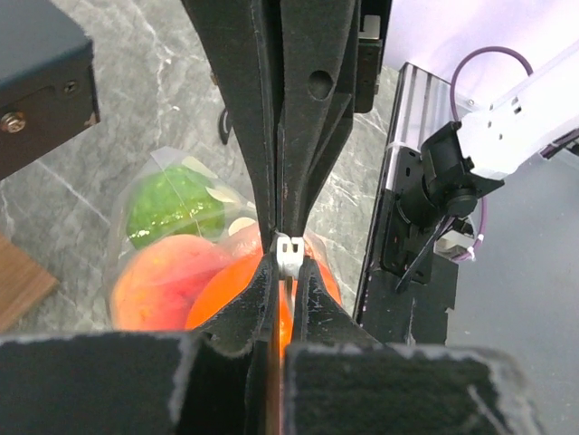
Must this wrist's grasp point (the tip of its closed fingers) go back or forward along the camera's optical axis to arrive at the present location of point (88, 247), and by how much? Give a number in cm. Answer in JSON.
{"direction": "forward", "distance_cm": 24.0}

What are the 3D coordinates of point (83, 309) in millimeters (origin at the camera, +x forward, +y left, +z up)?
(366, 188, -84)

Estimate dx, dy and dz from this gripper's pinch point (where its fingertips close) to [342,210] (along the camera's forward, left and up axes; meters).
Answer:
(0.350, -0.066, 0.027)

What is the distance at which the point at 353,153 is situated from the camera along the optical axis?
54.5 cm

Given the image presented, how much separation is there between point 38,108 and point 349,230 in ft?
1.311

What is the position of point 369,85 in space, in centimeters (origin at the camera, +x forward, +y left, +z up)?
(16.8, -3.5, 5.7)

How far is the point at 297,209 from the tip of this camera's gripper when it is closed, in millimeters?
21

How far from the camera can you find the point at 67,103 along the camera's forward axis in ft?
0.442

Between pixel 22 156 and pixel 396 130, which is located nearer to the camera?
pixel 22 156

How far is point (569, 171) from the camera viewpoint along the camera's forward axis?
0.689 meters

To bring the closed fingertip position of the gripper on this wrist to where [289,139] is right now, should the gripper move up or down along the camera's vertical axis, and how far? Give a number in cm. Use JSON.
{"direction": "up", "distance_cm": 4.5}

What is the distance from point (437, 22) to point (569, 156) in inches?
14.69

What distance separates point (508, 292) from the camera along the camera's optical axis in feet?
1.724

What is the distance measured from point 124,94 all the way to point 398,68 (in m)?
0.459

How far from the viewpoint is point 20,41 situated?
0.373 feet

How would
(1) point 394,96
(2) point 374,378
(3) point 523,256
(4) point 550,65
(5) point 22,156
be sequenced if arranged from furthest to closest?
(1) point 394,96 → (3) point 523,256 → (4) point 550,65 → (5) point 22,156 → (2) point 374,378

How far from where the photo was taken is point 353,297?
0.454 metres

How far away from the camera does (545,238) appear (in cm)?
59.4

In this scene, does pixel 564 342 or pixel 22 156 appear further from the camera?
pixel 564 342

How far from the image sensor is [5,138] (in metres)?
0.124

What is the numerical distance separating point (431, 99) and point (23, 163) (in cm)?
63.7

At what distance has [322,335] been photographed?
0.076m

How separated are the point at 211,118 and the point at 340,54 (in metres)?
0.402

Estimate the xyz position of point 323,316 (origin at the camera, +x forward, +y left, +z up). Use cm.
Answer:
(8.8, -0.8, -2.2)

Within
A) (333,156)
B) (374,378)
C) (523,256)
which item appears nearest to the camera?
(374,378)

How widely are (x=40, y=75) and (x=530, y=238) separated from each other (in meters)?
0.652

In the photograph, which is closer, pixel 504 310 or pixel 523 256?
pixel 504 310
